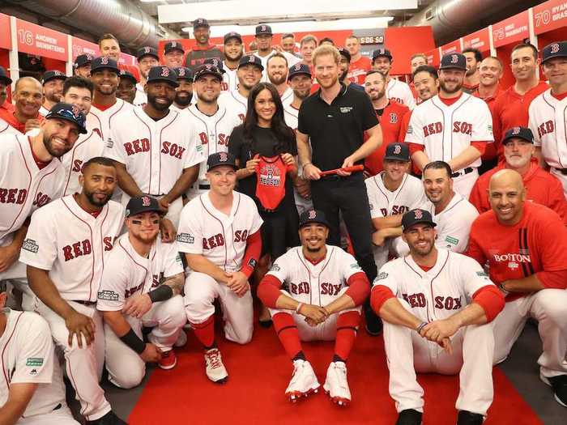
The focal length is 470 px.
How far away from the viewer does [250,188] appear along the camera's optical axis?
14.5 feet

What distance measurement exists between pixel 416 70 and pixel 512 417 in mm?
4083

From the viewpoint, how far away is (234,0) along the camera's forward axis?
525 inches

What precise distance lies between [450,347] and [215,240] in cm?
206

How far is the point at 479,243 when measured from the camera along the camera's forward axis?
142 inches

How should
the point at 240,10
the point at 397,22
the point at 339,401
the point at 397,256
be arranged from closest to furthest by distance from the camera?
the point at 339,401
the point at 397,256
the point at 240,10
the point at 397,22

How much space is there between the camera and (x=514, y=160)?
13.5 feet

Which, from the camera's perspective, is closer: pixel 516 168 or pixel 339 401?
pixel 339 401

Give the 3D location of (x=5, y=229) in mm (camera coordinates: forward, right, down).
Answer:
(3490, -2061, 126)

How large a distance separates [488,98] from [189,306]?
161 inches

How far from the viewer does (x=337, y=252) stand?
3943mm

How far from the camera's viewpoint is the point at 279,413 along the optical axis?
312 cm

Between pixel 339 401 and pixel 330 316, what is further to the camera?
pixel 330 316

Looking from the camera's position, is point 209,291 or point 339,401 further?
point 209,291

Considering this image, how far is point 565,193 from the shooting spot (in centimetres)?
425

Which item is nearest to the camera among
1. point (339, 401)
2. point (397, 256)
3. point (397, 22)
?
point (339, 401)

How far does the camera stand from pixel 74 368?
3.01 meters

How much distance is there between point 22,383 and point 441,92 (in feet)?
14.0

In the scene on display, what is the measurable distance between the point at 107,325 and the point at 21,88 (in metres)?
2.45

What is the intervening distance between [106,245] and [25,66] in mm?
6525

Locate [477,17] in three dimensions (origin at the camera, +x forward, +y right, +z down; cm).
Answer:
(1266, 521, -524)

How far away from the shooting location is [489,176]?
4336mm

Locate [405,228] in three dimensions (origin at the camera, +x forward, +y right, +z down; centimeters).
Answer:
(335, 87, 12)
